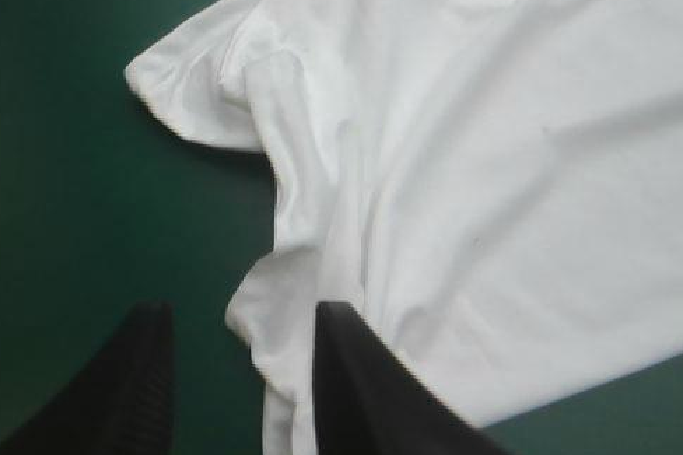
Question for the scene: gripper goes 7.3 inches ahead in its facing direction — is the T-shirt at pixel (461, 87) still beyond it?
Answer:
Yep
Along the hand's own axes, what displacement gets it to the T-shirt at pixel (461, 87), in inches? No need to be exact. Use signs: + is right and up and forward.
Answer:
(+5, -1, +12)
